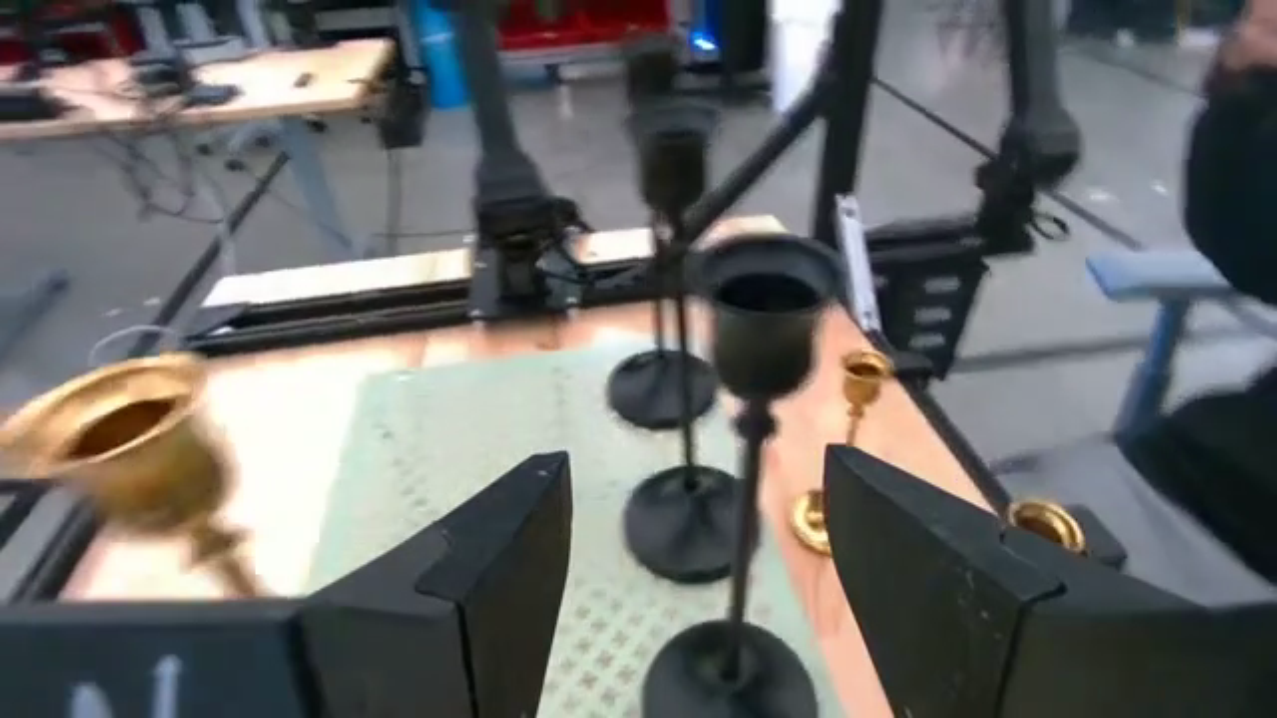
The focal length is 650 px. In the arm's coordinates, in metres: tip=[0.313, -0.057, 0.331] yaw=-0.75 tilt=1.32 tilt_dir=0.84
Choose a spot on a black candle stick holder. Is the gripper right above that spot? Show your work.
Black candle stick holder: at (725, 671)
Going straight down, the gripper lands: below the picture
Offset right in the picture ~ 0.013 m
Offset up in the picture ~ 0.058 m
Picture right, in the arm's axes = (cos(yaw), sin(yaw)) = (cos(-0.75), sin(-0.75)) = (0.732, -0.682)
Picture up, in the arm's axes = (-sin(yaw), cos(yaw)) = (0.682, 0.732)
Move = offset right * picture right + offset up * picture up = 0.013 * (0.732, -0.682) + 0.058 * (0.682, 0.732) = (0.049, 0.034) m
Target = tip + move = (0.313, -0.057) + (0.049, 0.034) = (0.362, -0.023) m
Distance to move = sqrt(0.049**2 + 0.034**2) = 0.060 m
Lined up (within 0.02 m)? 0.060 >= 0.02, so no
